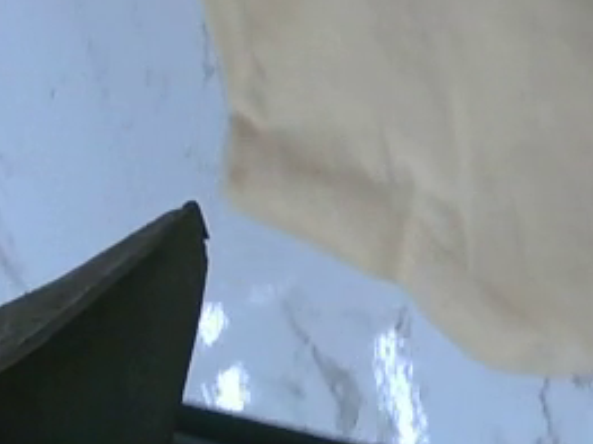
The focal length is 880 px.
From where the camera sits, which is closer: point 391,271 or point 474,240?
point 474,240

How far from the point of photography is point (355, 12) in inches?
9.05

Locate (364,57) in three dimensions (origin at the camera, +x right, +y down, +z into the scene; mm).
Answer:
(18, -44, 235)

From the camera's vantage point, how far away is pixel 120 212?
1.089ft

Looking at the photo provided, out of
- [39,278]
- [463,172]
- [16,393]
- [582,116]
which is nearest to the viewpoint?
[16,393]

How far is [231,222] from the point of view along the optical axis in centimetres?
29.9

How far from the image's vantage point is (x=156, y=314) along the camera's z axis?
0.416ft

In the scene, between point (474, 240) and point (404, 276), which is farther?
point (404, 276)

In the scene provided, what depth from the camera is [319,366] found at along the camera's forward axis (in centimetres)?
30.6

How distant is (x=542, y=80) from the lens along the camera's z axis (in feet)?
0.678

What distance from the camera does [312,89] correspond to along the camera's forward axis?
25.0 centimetres

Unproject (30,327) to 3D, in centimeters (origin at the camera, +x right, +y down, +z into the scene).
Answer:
(-2.8, 1.1, 10.1)

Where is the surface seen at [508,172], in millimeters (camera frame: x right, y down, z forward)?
(55, -13, 224)

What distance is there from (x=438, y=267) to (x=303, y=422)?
99 mm

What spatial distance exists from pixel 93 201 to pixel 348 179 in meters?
0.121

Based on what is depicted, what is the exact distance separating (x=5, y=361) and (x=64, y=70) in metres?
0.238

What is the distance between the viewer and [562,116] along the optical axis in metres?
0.207

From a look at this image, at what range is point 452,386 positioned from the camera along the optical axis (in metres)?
0.274

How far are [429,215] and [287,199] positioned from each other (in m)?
0.047

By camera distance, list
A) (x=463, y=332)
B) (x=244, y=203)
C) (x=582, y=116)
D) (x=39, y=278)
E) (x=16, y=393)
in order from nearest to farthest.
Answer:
(x=16, y=393) → (x=582, y=116) → (x=463, y=332) → (x=244, y=203) → (x=39, y=278)

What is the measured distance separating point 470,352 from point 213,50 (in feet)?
0.389

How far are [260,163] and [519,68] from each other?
0.307 ft
